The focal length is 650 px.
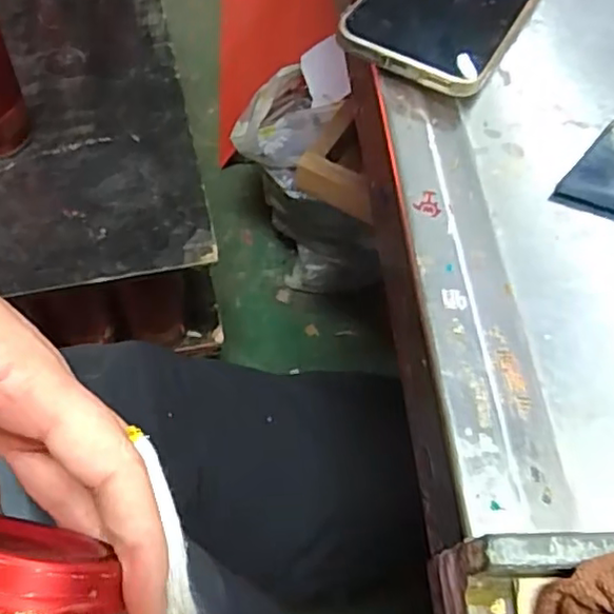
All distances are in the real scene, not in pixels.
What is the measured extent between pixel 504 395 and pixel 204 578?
0.151 m

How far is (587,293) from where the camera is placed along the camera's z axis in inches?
11.53

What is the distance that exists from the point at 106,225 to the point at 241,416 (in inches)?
14.51

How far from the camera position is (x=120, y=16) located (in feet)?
2.800

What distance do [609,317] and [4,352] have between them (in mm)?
234

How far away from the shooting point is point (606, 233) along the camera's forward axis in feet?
1.010

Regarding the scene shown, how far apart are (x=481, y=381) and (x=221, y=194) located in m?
0.902

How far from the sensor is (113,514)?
0.577 ft

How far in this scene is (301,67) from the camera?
938mm

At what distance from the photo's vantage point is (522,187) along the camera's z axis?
12.51 inches

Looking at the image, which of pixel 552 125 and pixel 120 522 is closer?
pixel 120 522

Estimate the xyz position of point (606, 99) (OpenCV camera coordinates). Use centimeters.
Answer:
(14.4, -10.2, 35.2)

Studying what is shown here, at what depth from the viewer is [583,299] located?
0.956 ft

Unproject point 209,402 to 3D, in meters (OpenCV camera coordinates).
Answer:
(-0.065, 0.062, 0.419)

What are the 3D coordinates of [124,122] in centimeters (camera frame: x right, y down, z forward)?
(-22.1, -22.2, 76.5)

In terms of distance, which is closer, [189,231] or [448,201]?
[448,201]

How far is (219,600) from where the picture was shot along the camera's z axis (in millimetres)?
290

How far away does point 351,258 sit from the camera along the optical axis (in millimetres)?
982

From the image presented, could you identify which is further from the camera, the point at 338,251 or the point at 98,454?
the point at 338,251

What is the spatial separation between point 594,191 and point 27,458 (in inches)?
10.38

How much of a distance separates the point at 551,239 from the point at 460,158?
0.054m

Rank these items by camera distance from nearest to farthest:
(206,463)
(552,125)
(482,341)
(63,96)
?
(482,341) → (552,125) → (206,463) → (63,96)

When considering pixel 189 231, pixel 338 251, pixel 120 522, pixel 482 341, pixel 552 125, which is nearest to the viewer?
pixel 120 522
